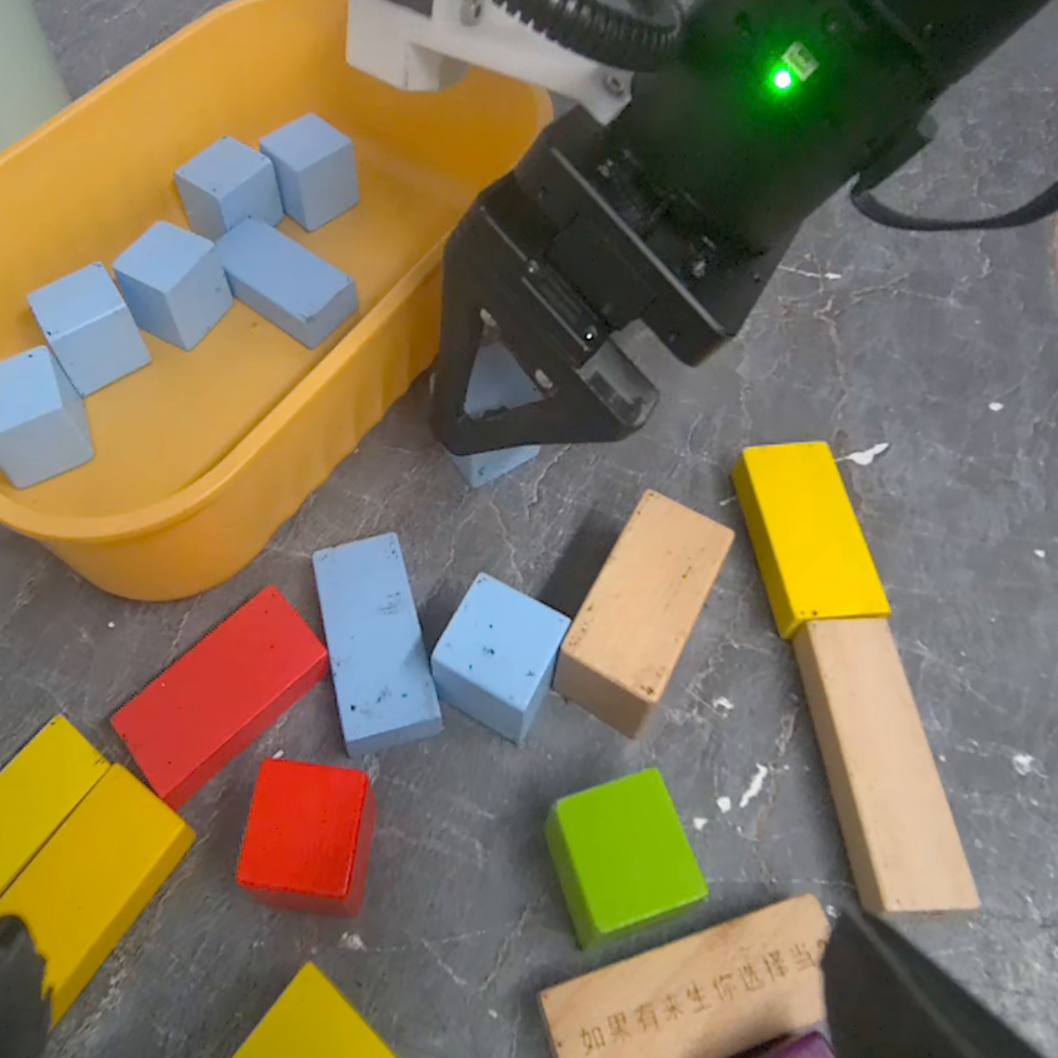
What horizontal direction, left or right, takes the blue block seen at (358, 573) to the yellow tray seen at (50, 198) in this picture? Answer in JSON.
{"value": "left"}
To drag the blue block seen at (358, 573) across to the yellow tray seen at (50, 198), does it go up or down in the image? Answer in JSON.
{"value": "up"}
Which way, left or right, should the blue block seen at (358, 573) be dragged across the image to reach the blue cube seen at (25, 402)? Answer in JSON.
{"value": "left"}
